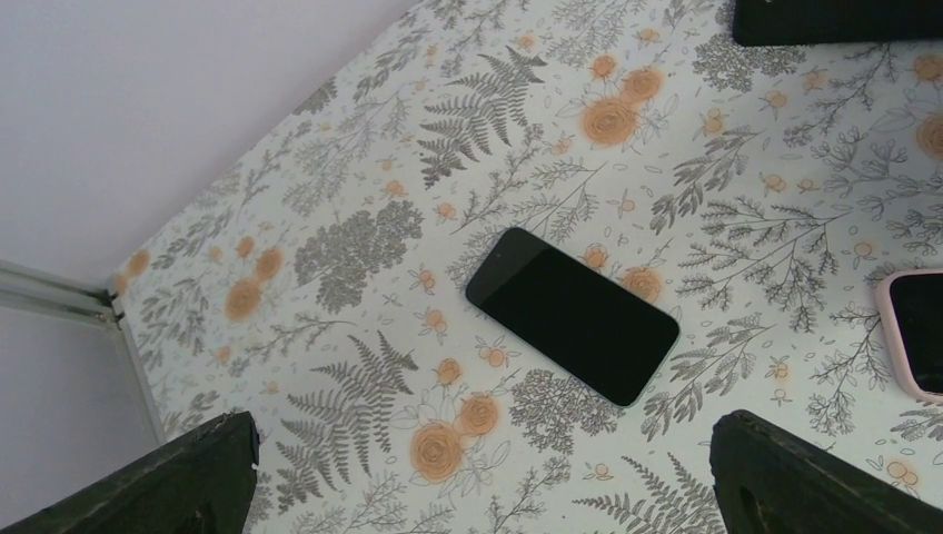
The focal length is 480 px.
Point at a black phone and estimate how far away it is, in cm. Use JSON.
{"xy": [577, 317], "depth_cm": 34.1}
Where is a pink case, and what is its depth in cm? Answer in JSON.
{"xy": [882, 294], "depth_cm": 29.0}
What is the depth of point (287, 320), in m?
0.43
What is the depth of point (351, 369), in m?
0.39
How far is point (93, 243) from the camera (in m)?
0.50
